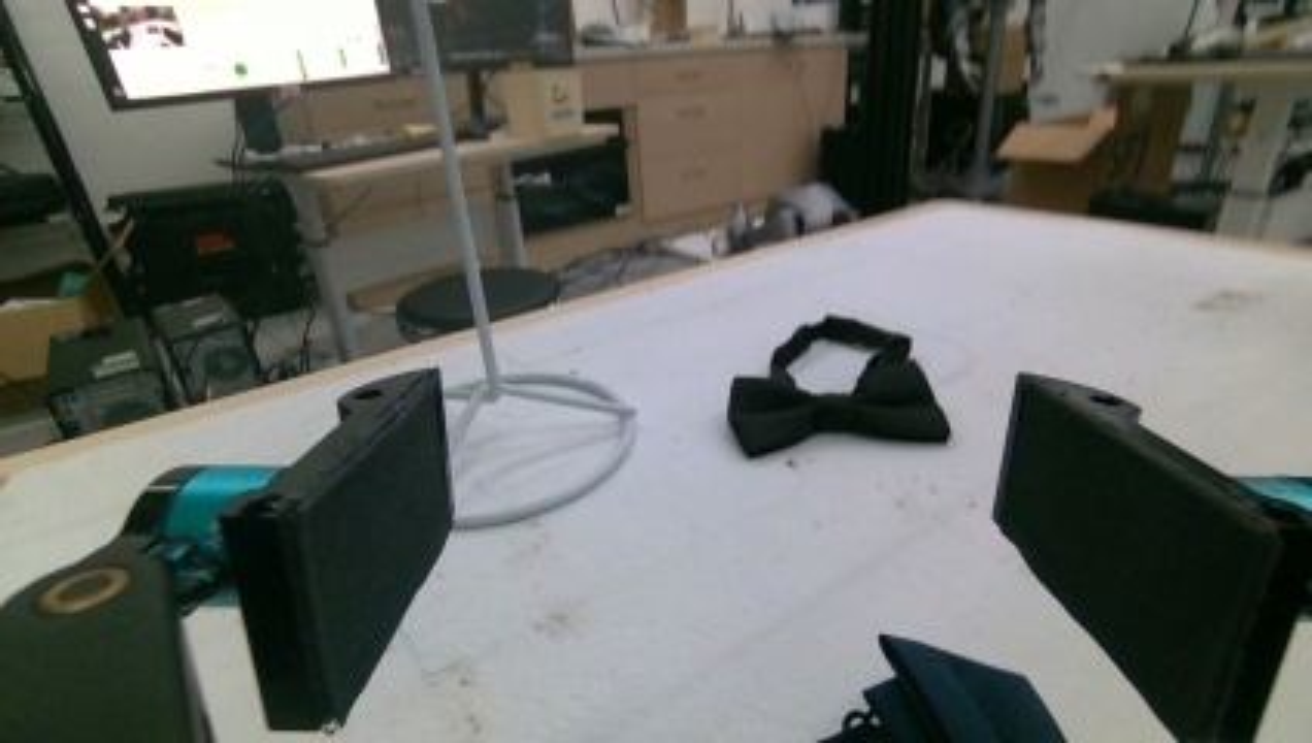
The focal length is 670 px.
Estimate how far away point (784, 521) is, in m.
0.264
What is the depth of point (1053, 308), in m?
0.442
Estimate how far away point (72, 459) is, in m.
0.343
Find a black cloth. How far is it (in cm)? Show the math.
Position in the image: (889, 410)
Edge pixels: (732, 391), (923, 376)
Span in pixels = √((923 − 732)² + (391 − 376)²) = 192 px
Actual span ≈ 9.3 cm
Distance = focal length × actual span ÷ span in pixels = 670 × 9.3 ÷ 192 = 32.5 cm
